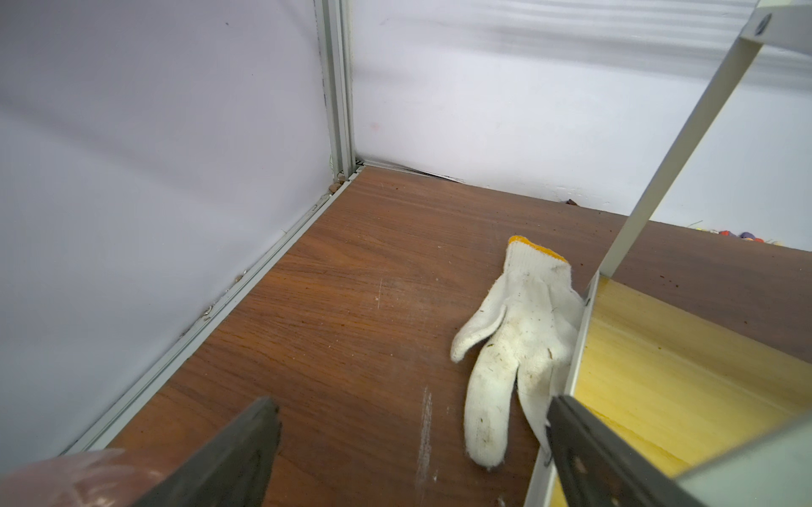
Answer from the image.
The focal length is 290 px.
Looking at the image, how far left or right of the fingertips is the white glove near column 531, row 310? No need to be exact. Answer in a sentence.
The arm's lateral step to align the jaws with the white glove near column 531, row 310 is 101mm right.

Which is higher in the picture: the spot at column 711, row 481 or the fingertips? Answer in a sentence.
In the picture, the fingertips appear higher than the spot at column 711, row 481.

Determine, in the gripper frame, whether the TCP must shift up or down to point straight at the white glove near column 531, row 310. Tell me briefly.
The gripper should go down.

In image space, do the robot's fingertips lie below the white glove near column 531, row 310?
Yes.

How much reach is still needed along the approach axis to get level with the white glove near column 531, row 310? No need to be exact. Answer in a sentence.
Measured along the approach axis, the fingertips are short of the white glove near column 531, row 310 by 127mm.

